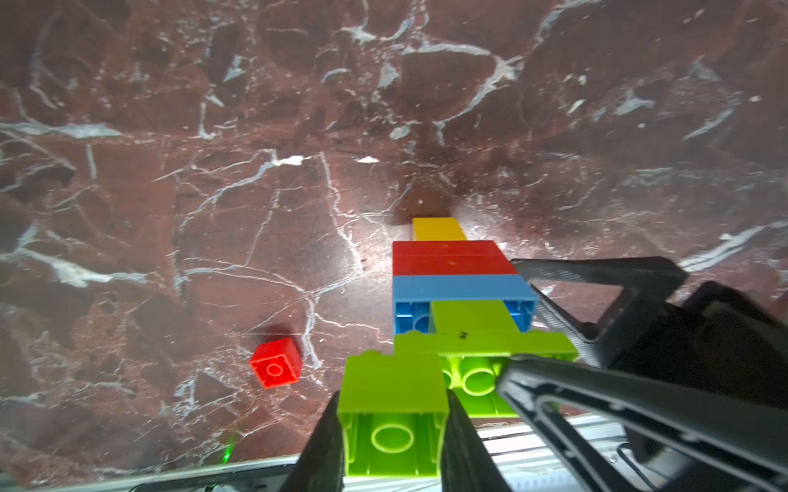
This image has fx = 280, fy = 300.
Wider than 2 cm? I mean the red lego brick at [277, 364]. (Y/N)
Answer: Y.
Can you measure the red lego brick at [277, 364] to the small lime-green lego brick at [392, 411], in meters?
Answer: ~0.195 m.
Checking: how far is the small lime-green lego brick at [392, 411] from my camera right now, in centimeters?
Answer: ~7.8 cm.
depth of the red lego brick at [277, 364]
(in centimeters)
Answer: ~23.7 cm.
